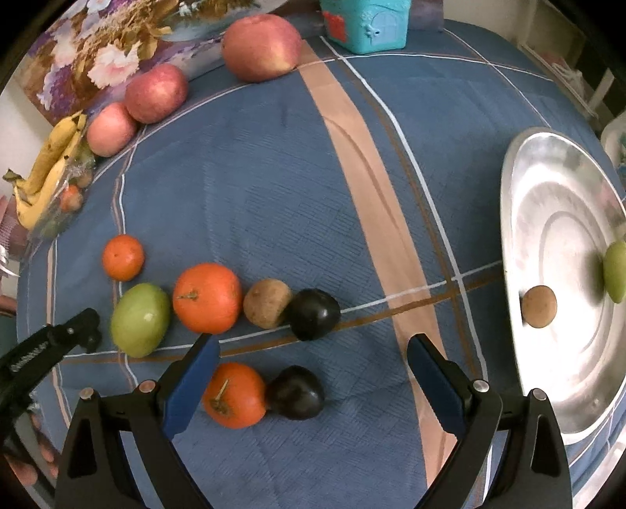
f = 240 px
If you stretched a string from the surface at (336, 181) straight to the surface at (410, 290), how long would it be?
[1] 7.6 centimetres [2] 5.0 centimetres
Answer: [1]
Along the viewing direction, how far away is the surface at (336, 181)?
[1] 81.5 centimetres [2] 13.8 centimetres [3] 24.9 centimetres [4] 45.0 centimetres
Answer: [2]
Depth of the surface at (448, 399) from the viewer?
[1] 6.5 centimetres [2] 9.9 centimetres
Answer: [1]
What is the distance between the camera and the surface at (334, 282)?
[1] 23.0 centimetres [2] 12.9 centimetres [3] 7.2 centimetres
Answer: [2]
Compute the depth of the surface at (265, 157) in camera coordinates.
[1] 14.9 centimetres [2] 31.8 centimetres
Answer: [1]
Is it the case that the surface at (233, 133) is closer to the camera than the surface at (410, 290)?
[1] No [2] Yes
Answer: [1]
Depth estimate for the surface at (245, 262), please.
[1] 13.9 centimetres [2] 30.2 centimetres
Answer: [1]
